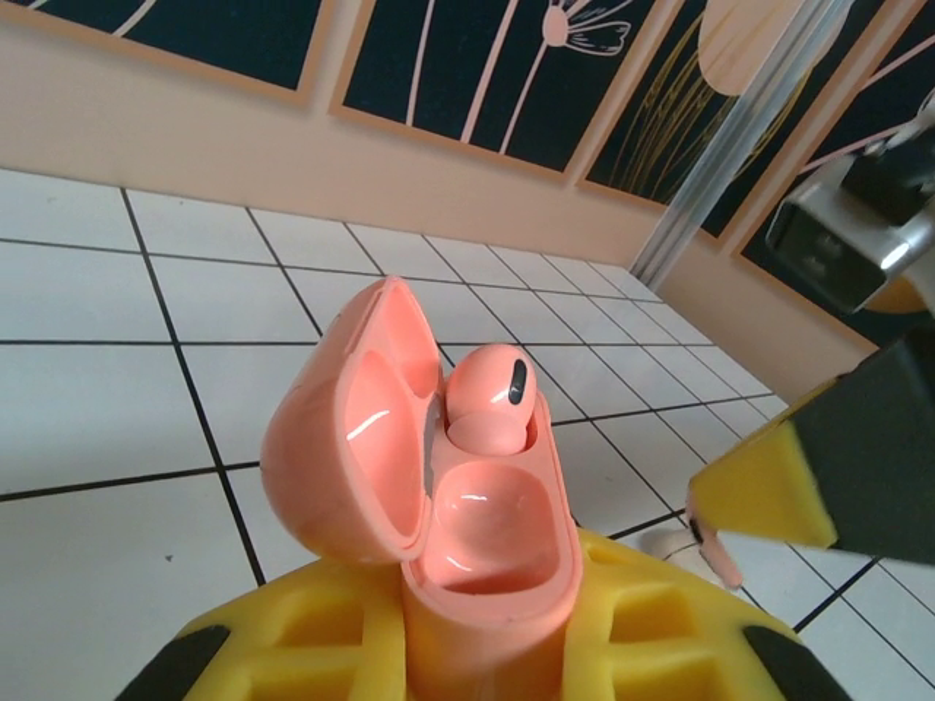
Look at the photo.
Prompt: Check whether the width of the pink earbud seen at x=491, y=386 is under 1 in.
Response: Yes

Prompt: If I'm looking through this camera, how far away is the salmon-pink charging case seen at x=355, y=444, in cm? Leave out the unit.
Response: 6.5

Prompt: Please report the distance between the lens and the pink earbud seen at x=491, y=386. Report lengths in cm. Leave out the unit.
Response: 9.1

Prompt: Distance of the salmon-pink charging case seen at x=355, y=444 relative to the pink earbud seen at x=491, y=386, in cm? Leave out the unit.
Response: 3.2

